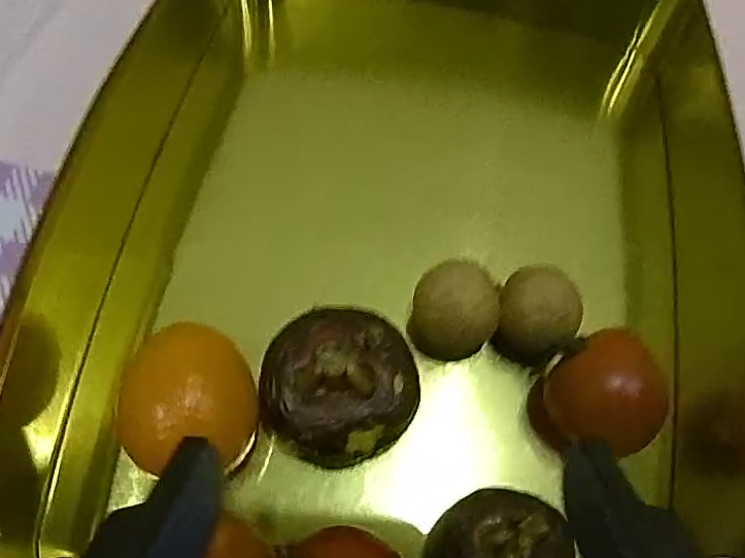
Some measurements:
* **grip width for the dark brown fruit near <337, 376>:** 4 cm
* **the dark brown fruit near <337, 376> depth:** 15 cm
